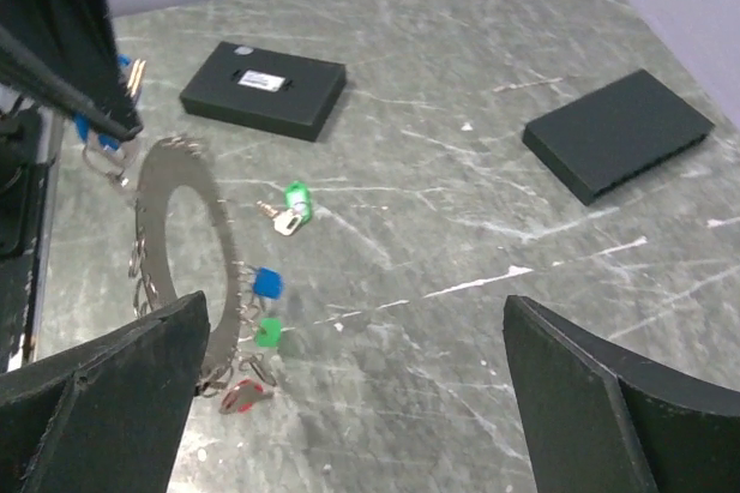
1. Advance the TCP 24 inches along its approach direction: would it remain short of the green-tagged key at x=298, y=194?
no
2. Exercise: find the lateral displacement from the fingertips to the green-tagged key at x=298, y=194. (in inches) Use signs: + is right.
-2.8
